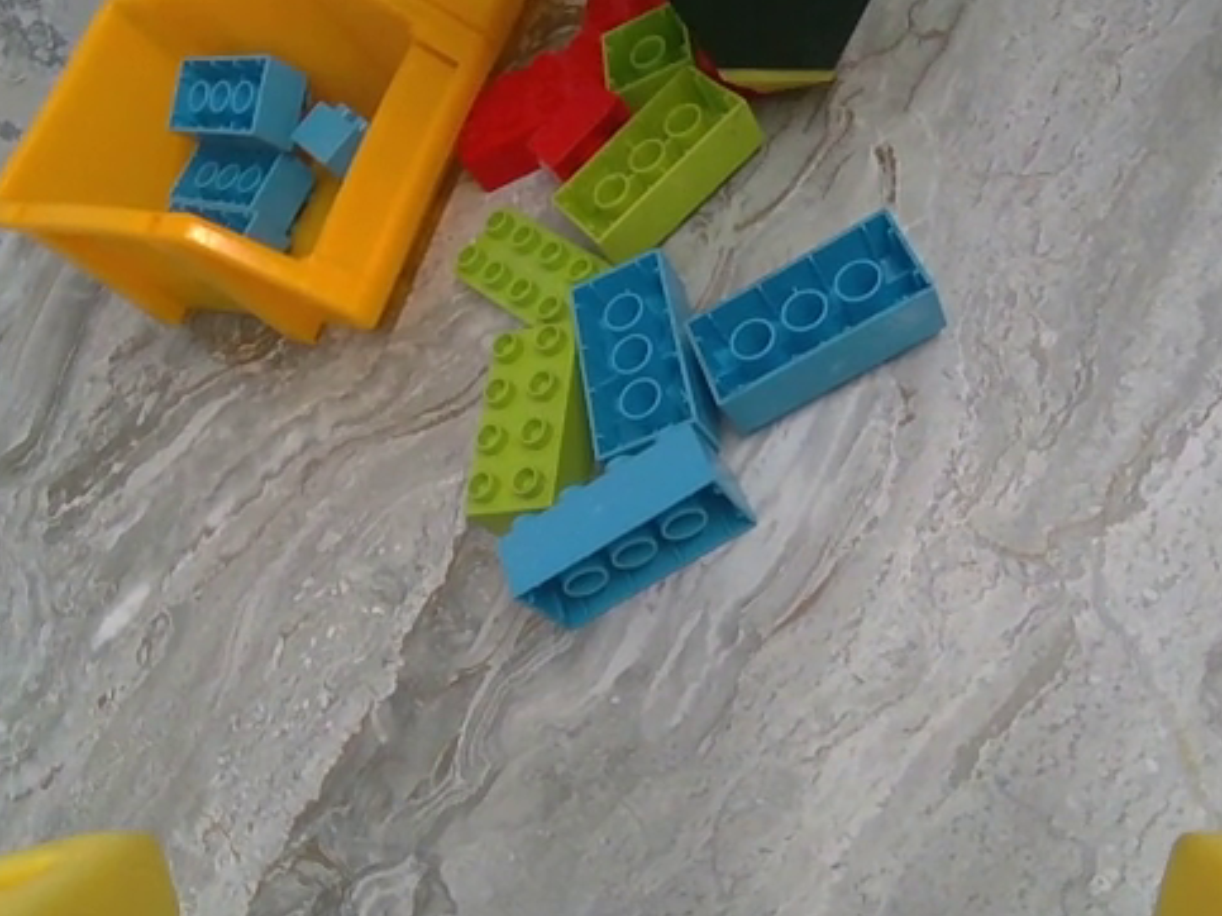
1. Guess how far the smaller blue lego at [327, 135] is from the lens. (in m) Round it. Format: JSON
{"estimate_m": 0.38}
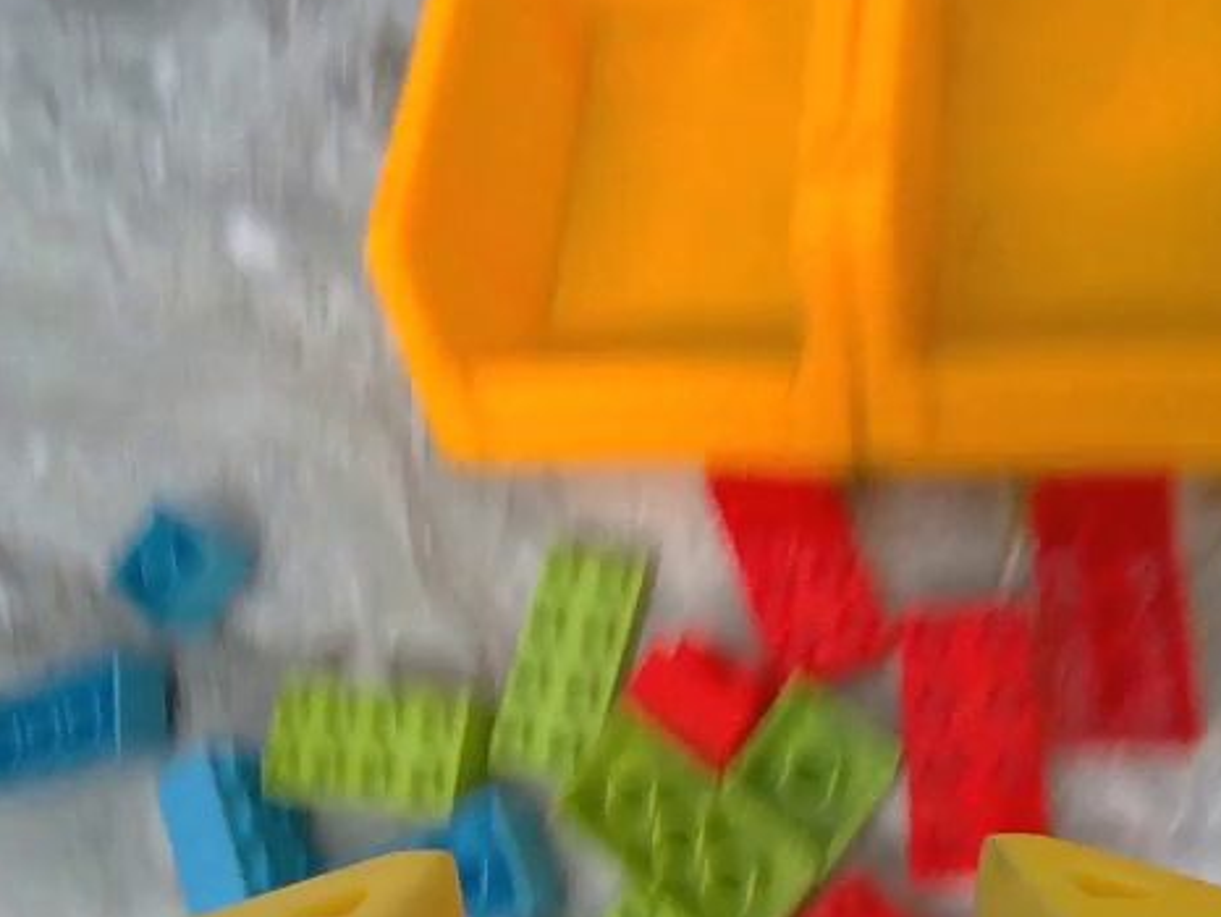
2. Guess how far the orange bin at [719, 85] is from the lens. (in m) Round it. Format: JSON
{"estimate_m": 0.33}
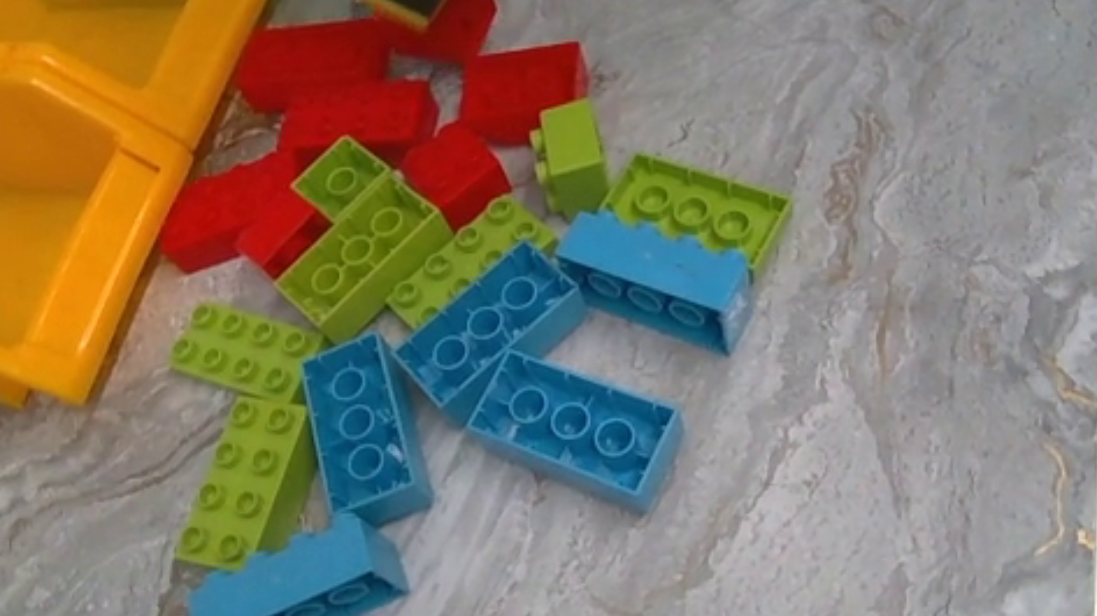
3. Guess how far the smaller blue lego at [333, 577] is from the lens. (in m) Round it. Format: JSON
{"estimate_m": 0.29}
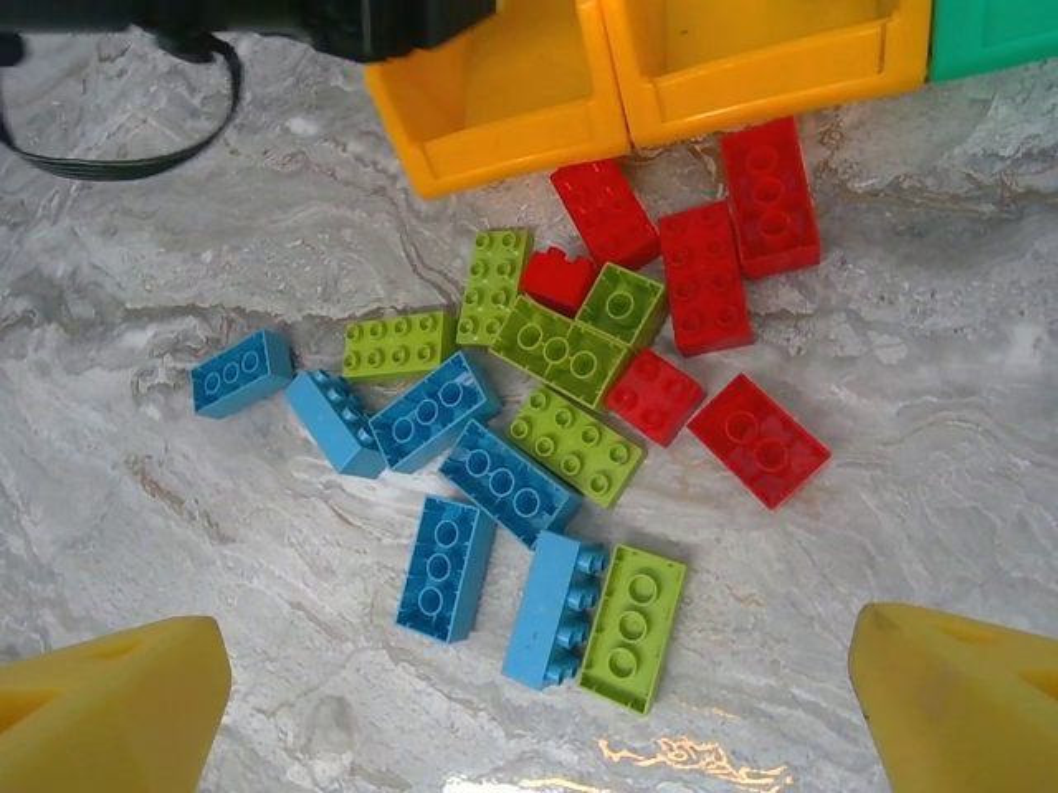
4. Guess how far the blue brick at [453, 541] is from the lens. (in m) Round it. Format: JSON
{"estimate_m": 0.30}
